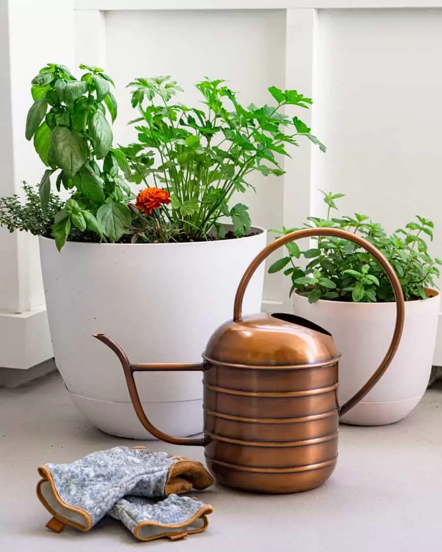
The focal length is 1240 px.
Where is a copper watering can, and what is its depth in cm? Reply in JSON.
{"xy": [269, 391], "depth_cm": 155.3}
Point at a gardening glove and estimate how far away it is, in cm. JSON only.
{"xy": [113, 483], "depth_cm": 151.4}
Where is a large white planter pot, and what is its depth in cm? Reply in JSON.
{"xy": [142, 322], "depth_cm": 172.0}
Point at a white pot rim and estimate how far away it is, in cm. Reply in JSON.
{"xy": [171, 244], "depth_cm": 169.9}
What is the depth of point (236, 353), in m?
1.564
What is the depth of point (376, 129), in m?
2.074
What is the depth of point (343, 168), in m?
2.106
